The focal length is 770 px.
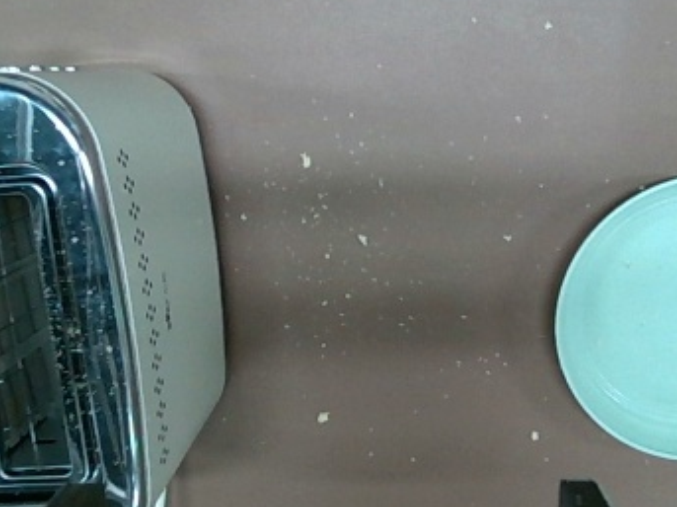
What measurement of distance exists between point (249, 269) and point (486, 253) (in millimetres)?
164

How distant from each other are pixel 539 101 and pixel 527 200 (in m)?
0.066

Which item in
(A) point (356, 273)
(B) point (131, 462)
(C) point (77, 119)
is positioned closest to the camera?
(C) point (77, 119)

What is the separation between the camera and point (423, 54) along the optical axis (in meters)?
0.491

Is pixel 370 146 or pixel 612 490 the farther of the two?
pixel 612 490

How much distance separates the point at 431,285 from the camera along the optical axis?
528mm

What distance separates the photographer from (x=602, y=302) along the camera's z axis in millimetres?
512

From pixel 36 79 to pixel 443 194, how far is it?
267mm

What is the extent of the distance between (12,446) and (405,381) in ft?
0.855

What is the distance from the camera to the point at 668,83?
47.9 cm

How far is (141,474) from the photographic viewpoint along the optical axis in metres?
0.385

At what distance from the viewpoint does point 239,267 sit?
0.538 m

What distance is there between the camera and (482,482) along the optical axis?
0.560 metres

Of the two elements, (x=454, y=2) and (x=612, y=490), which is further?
(x=612, y=490)

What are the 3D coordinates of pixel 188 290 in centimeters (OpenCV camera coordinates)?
(-8.7, 2.1, 45.4)

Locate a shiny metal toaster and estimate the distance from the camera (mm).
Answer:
(149, 298), 391 mm

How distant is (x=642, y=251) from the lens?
1.644 ft

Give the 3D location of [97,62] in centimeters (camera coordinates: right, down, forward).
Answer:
(-16.0, -12.8, 51.4)
